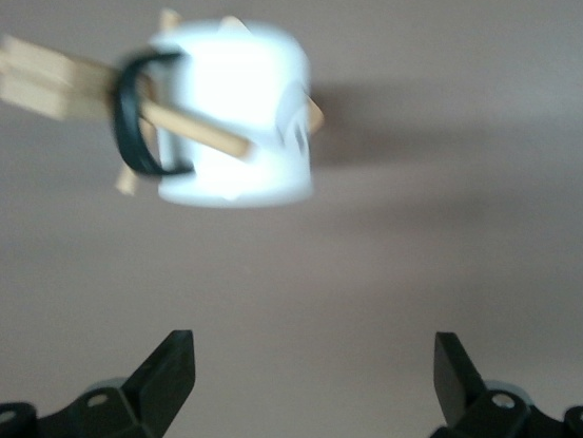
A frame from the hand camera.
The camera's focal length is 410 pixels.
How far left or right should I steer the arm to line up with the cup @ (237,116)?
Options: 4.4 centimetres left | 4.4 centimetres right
4.4 centimetres left
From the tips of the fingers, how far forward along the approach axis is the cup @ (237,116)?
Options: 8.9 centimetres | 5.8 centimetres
5.8 centimetres
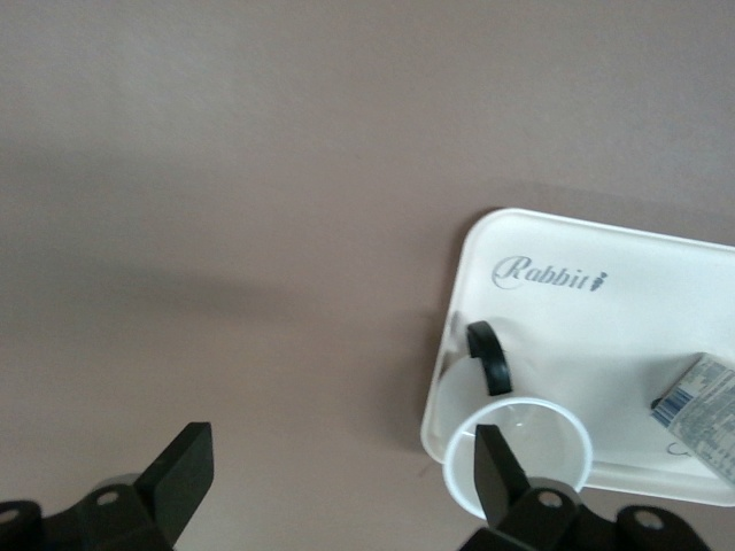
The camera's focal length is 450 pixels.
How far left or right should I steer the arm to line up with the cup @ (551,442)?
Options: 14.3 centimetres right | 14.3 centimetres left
14.3 centimetres right
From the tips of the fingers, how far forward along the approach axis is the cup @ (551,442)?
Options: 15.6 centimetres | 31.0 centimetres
15.6 centimetres
